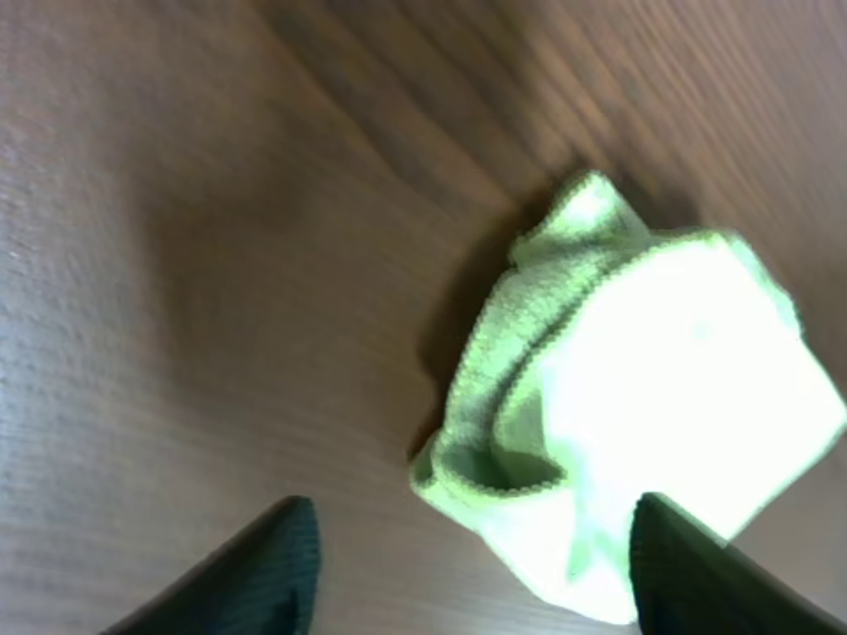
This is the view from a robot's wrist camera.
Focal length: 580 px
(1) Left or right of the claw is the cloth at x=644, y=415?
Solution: Right
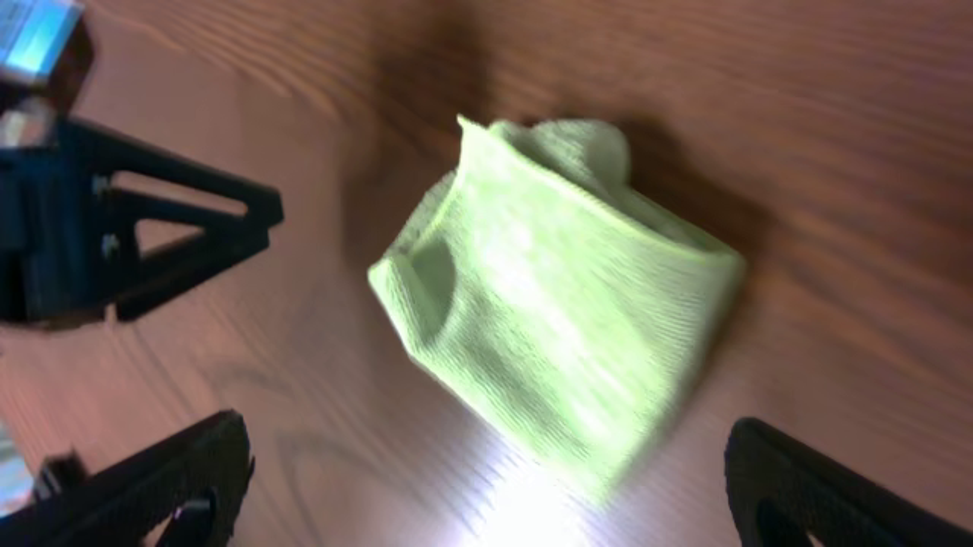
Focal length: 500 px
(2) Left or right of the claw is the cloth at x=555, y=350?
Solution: Right
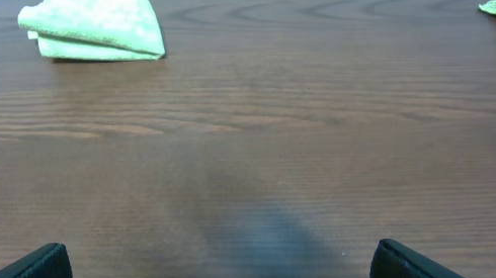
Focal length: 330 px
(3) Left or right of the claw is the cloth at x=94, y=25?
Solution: Left
